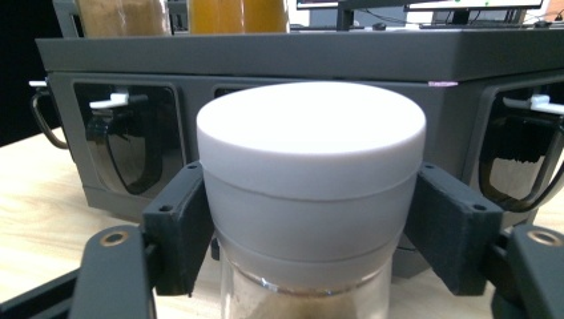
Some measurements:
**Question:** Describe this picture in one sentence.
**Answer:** A gripper's two dark jaws are on either side of a clear container with a white lid, in front of a dark grey rack with handled compartments and more containers on top, all on a light wooden surface.

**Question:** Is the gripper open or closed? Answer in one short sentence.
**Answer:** The gripper is open, with its jaws apart on either side of the lidded container.

**Question:** Who's farther from the camera here, the white lid at (x=311, y=166) or pixel (x=491, y=132)?
**Answer:** pixel (x=491, y=132)

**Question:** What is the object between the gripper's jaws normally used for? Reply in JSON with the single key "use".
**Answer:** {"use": "storing dry goods such as spices or other food"}

